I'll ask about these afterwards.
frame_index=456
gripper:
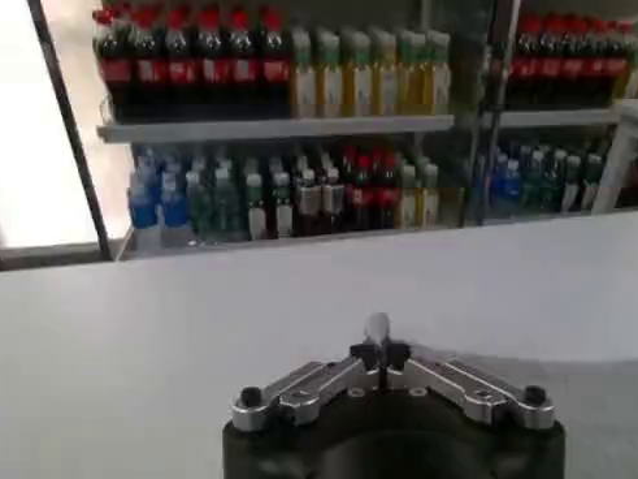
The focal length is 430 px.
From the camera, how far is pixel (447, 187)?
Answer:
Pixel (447, 187) sits about 1.255 metres away.
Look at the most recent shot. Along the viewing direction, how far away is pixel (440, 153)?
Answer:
1.266 metres from the camera.
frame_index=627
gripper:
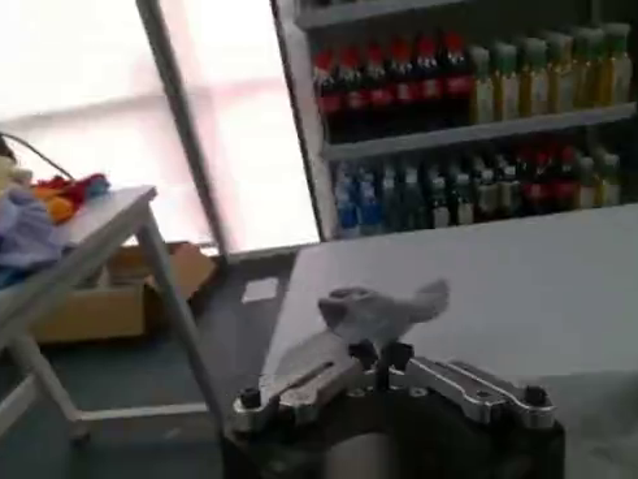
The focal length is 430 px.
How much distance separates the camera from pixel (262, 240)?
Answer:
Its depth is about 2.183 metres.
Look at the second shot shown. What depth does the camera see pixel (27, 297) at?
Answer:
It's about 0.640 metres away.
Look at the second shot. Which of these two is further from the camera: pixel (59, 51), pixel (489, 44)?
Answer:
That would be pixel (59, 51).
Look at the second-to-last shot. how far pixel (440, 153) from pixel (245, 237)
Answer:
Looks like 0.625 metres.
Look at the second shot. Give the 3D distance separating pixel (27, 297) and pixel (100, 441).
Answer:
They're about 0.983 metres apart.
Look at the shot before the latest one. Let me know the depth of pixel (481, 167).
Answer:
Somewhere near 1.135 metres.
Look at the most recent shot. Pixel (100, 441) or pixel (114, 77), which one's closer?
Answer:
Pixel (100, 441) is closer.
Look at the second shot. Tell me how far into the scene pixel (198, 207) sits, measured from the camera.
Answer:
I'd say 2.153 metres.
